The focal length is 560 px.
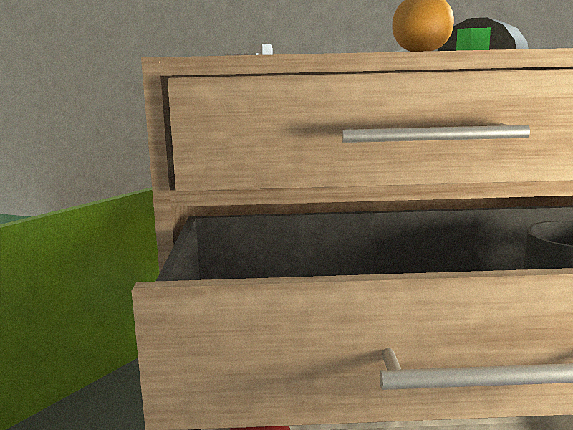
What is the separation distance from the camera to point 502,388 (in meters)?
0.367

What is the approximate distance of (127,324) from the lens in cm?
116.8

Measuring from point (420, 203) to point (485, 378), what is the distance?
0.456 m

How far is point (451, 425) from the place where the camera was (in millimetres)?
741

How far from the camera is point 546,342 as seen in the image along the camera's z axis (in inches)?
14.14

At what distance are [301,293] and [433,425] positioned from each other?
493mm

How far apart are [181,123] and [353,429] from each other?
1.542 ft

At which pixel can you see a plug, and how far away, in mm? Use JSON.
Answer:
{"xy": [261, 49], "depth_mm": 578}

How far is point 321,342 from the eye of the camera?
1.161 feet

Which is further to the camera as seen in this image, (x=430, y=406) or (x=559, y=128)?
(x=559, y=128)

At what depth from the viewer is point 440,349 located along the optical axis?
358 mm

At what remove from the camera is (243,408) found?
0.364 metres

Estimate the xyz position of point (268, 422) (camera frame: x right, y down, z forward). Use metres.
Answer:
(-0.011, 0.135, 0.368)

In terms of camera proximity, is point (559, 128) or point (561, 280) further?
point (559, 128)

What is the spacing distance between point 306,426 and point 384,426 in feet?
0.339

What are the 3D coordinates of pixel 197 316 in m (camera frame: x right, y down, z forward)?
(-0.055, 0.062, 0.347)

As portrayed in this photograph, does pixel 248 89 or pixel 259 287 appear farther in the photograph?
pixel 248 89

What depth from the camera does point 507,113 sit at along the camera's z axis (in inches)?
19.72

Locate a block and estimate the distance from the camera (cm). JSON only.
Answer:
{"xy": [473, 39], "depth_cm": 63.8}
